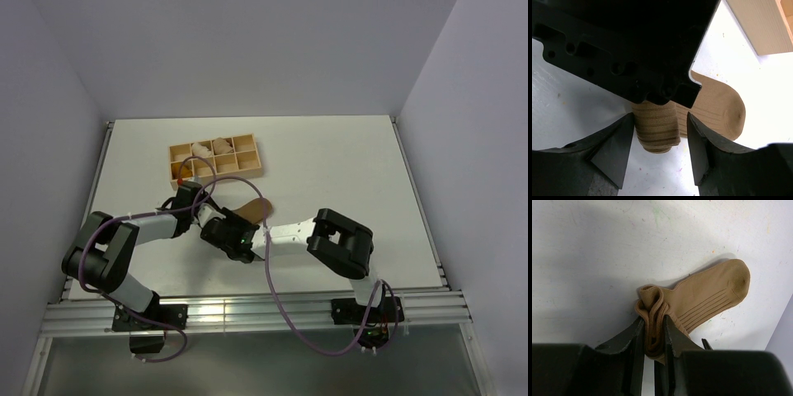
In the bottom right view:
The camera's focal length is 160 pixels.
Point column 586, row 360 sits 3.4 centimetres from the camera.
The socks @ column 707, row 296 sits 19.8 centimetres from the camera.
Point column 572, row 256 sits 9.9 centimetres from the camera.
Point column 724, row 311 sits 26.8 centimetres from the camera.
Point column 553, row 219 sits 8.6 centimetres from the camera.
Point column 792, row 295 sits 59.0 centimetres from the camera.
